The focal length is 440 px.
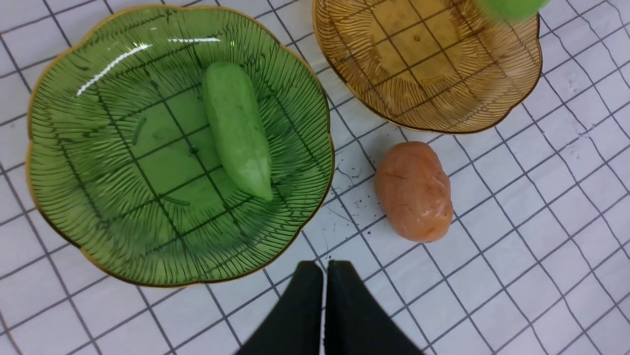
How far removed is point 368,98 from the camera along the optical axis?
1.473 feet

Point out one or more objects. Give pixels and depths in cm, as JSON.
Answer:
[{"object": "green plate", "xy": [73, 147], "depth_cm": 38.1}]

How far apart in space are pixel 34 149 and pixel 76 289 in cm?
11.6

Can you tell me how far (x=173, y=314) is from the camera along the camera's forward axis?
0.371 meters

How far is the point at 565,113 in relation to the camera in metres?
0.502

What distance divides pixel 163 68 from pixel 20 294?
0.224m

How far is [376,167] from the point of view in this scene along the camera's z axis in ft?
1.444

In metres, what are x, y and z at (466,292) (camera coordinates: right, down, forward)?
(0.144, 0.105, 0.427)

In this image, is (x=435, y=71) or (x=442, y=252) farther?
(x=435, y=71)

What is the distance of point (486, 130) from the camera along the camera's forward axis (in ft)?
1.561

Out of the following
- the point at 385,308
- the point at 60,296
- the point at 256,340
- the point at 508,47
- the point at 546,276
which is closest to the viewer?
the point at 256,340

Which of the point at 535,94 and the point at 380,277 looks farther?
the point at 535,94

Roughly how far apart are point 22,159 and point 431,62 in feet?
1.325

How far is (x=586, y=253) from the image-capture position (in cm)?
46.4

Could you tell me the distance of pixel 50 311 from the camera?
1.167ft

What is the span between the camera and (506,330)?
1.398 ft

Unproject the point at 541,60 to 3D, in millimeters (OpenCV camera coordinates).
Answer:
(235, -128, 469)

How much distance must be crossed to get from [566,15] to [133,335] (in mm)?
582
